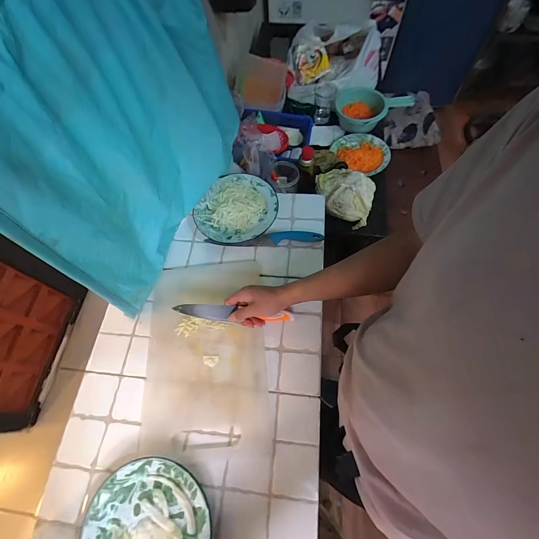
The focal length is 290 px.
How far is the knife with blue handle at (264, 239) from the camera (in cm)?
70.5
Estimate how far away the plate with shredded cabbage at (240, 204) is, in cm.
73.7
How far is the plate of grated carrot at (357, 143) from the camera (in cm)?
103.3
